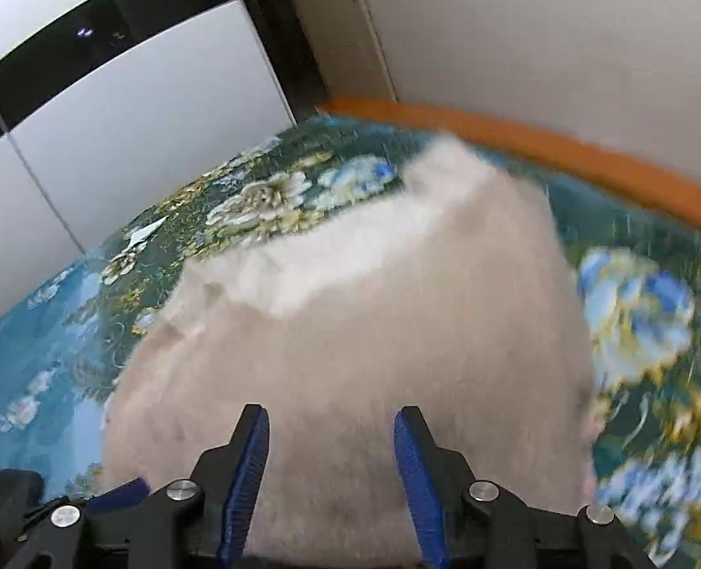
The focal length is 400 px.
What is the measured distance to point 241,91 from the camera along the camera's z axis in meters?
1.53

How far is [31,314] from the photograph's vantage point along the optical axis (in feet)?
3.03

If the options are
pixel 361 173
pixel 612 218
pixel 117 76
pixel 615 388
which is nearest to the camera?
pixel 615 388

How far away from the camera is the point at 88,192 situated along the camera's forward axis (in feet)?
4.34

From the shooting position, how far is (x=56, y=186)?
1.23 metres

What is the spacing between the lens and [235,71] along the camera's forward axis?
148.0 cm

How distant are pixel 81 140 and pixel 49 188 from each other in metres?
0.23

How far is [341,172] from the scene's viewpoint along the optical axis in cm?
87.0

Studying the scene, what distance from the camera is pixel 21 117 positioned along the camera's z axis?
1037 mm

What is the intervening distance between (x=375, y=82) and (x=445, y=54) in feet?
3.23

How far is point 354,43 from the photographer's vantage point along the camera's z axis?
2.96 metres

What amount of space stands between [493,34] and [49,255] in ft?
8.25

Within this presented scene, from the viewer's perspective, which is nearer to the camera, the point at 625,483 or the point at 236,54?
the point at 625,483

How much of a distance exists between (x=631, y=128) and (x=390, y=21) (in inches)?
72.41

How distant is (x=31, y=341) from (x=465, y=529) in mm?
1138

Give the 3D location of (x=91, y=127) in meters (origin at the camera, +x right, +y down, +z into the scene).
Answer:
(-1.004, -0.639, 1.232)

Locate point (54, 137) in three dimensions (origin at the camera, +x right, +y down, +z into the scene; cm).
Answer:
(-113.6, -59.9, 115.4)

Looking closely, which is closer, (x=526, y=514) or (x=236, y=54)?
(x=526, y=514)

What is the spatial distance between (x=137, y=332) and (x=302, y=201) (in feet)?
1.40

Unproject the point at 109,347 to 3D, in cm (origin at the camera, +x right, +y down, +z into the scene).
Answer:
(-46.0, 11.8, 65.3)

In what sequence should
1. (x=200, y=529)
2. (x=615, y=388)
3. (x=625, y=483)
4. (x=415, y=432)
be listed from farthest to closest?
1. (x=615, y=388)
2. (x=625, y=483)
3. (x=415, y=432)
4. (x=200, y=529)

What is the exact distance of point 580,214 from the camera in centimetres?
49.4

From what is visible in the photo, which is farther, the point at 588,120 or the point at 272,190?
the point at 588,120
